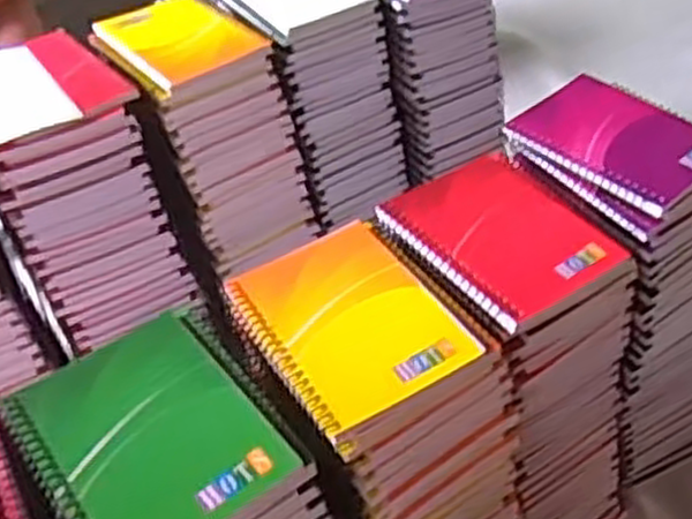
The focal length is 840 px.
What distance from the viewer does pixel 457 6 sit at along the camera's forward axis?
70.4cm

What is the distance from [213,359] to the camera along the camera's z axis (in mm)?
441

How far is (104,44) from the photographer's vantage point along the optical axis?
2.270 feet

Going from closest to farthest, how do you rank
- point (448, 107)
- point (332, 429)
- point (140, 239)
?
point (332, 429)
point (140, 239)
point (448, 107)

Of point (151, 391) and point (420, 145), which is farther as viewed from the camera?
point (420, 145)

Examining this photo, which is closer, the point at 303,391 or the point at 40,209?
the point at 303,391

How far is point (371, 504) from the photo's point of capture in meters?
0.423

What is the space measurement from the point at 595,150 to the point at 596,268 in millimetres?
88

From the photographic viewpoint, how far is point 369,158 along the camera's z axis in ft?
2.536

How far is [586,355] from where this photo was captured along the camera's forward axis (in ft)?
1.578

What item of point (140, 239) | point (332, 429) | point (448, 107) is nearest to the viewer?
point (332, 429)

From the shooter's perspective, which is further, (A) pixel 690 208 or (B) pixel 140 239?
(B) pixel 140 239

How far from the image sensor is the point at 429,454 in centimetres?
43.1

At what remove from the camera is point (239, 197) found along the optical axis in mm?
714

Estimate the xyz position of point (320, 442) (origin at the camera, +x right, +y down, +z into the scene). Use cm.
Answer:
(-0.8, 8.1, 39.7)

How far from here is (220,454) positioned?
1.313 feet

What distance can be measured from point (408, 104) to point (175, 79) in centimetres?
19.7

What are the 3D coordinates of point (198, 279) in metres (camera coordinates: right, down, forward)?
(-0.107, 0.014, 0.720)

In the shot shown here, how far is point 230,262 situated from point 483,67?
0.897 feet

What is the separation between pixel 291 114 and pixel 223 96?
6.4 cm

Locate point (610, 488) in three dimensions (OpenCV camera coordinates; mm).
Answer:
(188, 165, 586)

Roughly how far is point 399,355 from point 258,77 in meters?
0.319

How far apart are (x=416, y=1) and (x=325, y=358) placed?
1.238ft
